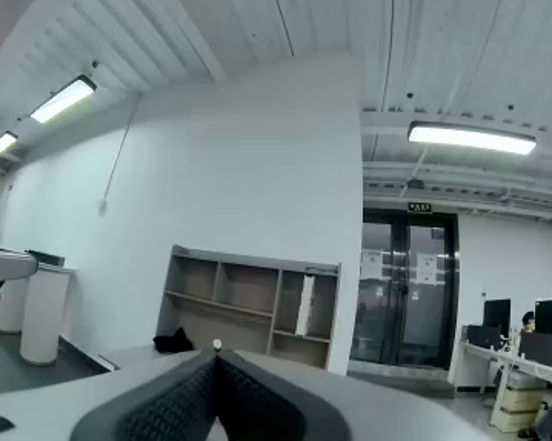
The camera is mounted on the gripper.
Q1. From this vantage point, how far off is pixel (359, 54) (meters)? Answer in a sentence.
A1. The distance from the camera to pixel (359, 54) comes out to 1.64 m.

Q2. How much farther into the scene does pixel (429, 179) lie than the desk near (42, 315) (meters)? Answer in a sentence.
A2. In this image, pixel (429, 179) is behind the desk near (42, 315) by roughly 1.77 m.

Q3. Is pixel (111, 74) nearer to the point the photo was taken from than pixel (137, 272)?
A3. no

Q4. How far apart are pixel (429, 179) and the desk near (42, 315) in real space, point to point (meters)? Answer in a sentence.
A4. The straight-line distance between pixel (429, 179) and the desk near (42, 315) is 4.10 m.

